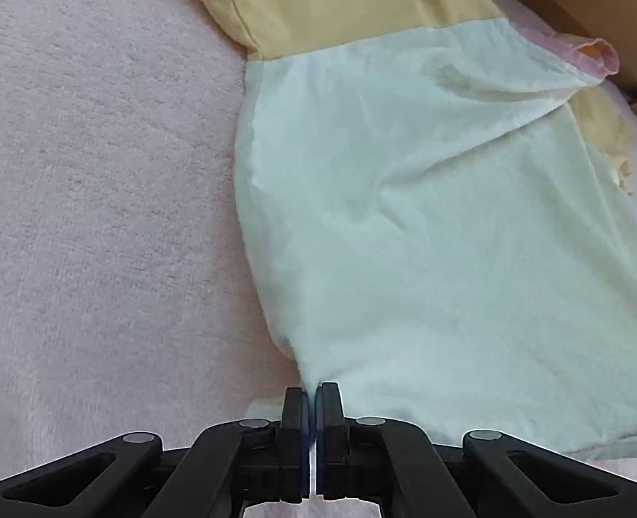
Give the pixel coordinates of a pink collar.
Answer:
(591,62)

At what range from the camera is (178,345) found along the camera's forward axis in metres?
0.226

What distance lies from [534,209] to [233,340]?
193 mm

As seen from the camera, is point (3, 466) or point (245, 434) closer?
point (245, 434)

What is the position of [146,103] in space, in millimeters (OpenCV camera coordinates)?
(-82, -74, 236)

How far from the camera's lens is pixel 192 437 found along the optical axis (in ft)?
0.726

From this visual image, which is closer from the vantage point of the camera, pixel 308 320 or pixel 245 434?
pixel 245 434

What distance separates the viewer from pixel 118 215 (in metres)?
0.221

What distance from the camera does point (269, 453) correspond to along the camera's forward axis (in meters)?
0.094

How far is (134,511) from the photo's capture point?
0.074 metres

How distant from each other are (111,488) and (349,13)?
28.2 cm

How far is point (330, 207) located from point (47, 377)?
0.143 meters

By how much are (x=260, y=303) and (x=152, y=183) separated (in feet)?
0.249

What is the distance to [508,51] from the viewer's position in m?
0.296

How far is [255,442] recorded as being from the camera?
3.73 inches

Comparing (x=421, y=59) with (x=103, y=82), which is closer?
(x=103, y=82)

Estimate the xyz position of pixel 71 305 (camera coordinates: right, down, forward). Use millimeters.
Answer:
(-104, 20, 204)

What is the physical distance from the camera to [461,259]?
0.866 ft
